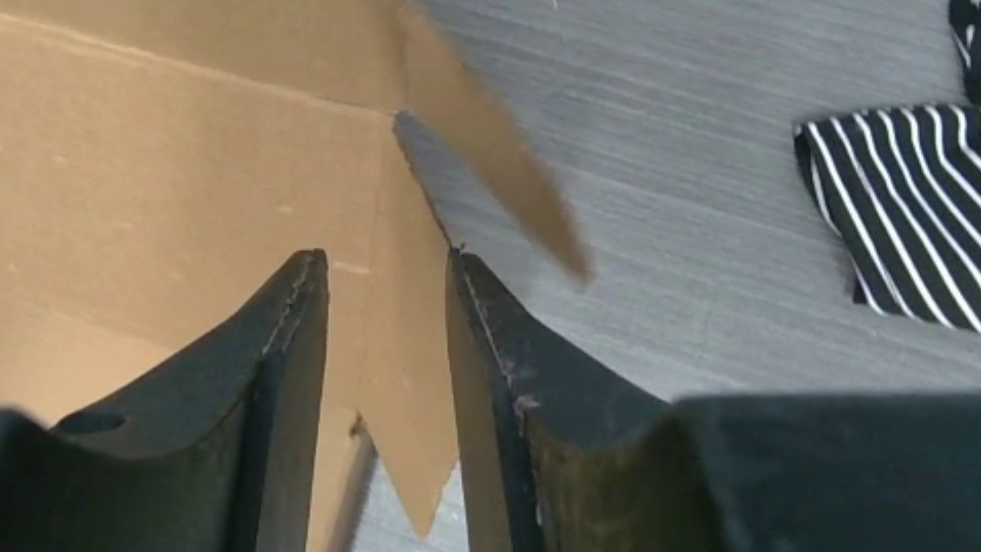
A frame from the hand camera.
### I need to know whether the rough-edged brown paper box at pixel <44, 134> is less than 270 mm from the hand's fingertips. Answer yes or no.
Yes

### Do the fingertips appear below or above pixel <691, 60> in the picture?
Below

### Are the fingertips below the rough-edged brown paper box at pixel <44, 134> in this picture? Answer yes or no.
Yes

